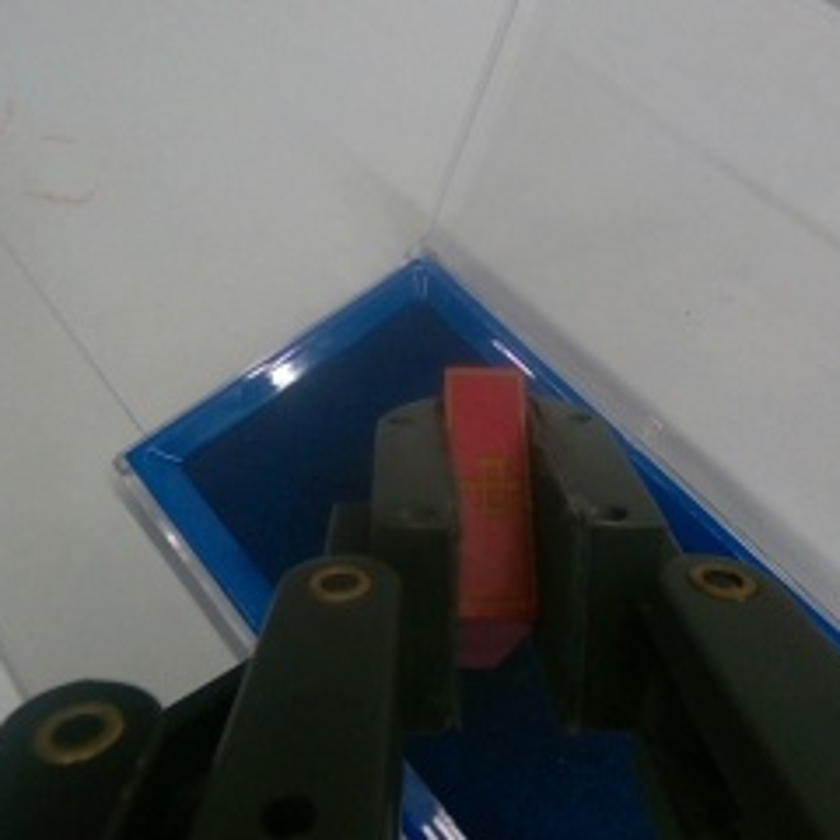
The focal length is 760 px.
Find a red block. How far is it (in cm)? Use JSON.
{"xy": [491, 509], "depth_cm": 9.4}
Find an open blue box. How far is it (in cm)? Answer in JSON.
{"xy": [278, 435], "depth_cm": 15.9}
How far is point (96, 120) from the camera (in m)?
0.227
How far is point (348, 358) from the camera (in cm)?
16.8
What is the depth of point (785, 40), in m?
0.242
